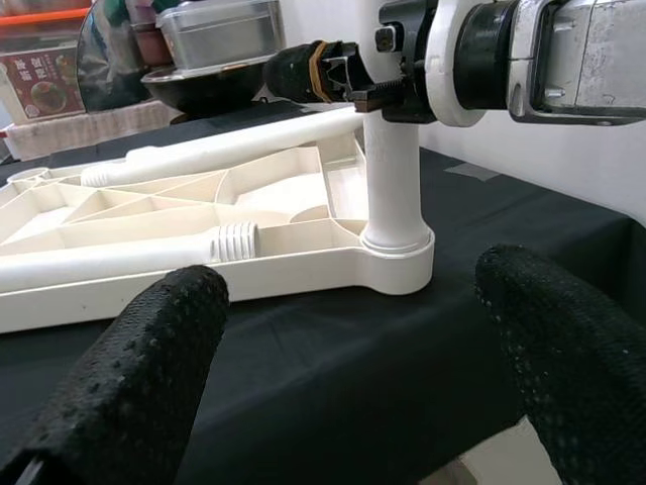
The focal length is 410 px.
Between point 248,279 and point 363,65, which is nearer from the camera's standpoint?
point 363,65

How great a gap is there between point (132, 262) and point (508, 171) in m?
0.380

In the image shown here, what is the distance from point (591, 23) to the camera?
14.3 centimetres

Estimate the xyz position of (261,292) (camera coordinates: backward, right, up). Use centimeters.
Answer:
(-28.4, -4.7, -3.7)

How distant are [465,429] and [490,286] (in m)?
0.228

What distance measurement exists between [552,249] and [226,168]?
1.125ft

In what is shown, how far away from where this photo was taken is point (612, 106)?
0.145 m

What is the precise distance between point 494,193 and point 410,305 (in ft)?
0.662

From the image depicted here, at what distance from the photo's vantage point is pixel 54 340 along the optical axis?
0.870ft

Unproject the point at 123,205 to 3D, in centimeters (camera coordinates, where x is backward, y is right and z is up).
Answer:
(-41.2, -21.0, 3.5)

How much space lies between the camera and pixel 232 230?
0.953 ft

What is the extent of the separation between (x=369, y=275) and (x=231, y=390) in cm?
11.3

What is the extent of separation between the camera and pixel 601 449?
63 millimetres

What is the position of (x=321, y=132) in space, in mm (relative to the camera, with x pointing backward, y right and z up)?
(-492, -10, 129)

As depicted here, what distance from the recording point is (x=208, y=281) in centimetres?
9.0

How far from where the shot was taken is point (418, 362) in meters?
0.246

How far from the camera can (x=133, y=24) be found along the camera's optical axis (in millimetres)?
1084

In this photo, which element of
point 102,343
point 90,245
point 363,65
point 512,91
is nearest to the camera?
point 102,343

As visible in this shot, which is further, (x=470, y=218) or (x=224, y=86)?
(x=224, y=86)

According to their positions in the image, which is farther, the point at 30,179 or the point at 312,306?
the point at 30,179

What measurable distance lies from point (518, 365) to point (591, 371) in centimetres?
1.9

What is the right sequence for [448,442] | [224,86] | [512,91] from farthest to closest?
1. [224,86]
2. [448,442]
3. [512,91]

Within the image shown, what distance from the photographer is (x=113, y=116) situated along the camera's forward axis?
1.112 meters
